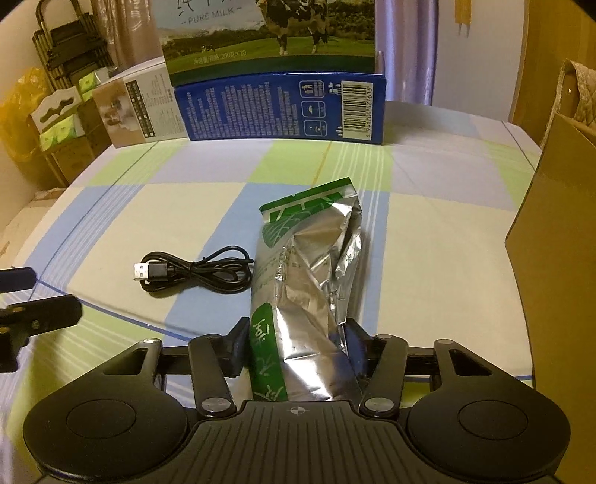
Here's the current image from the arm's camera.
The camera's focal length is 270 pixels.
1. Could you figure out which of the point at (207, 317) and the point at (139, 56) is farther away?
The point at (139, 56).
2. I'd like to know which is nearer the camera: the silver foil pouch or the point at (403, 289).
The silver foil pouch.
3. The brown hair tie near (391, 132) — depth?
No brown hair tie in this image.
4. Which is more close to camera, the point at (293, 387) or the point at (493, 251)?
The point at (293, 387).
5. Where in the image do you see a checked tablecloth, and how far from the camera (in inches)?
(428, 261), 7.8 in
